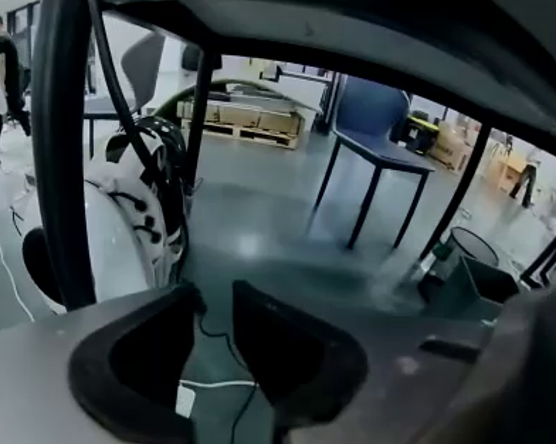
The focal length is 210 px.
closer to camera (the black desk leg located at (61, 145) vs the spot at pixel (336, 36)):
The black desk leg located at (61, 145).
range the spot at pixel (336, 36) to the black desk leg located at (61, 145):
0.481 metres.
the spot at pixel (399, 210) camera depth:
1.474 metres.
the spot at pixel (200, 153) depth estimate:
1.476 metres.
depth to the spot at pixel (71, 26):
0.062 metres.
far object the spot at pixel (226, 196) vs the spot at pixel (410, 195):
The spot at pixel (410, 195).
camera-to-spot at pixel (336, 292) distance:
0.806 metres.
